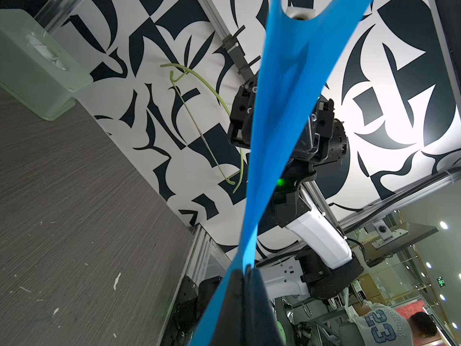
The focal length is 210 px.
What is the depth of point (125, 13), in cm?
58.6
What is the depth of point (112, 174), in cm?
58.8
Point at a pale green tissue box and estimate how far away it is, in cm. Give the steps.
Location: (23, 60)
Edge pixels: (3, 88), (46, 33)
Span in pixels = sqrt((46 - 3)**2 + (88 - 33)**2) = 70 px
Actual span ~ 15.4 cm
Depth = focal length * actual span / span in pixels = 210 * 15.4 / 70 = 46.2 cm
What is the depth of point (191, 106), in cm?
66.7
